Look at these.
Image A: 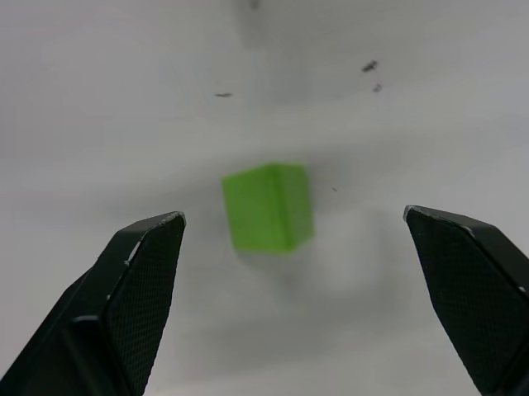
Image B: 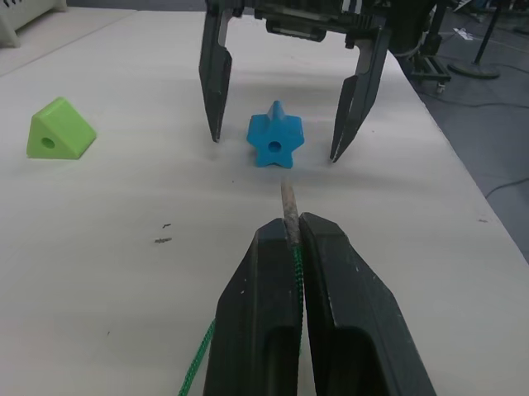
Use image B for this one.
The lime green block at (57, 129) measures 3.9 cm across.
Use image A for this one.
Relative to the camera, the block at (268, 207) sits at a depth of 12.4 cm.
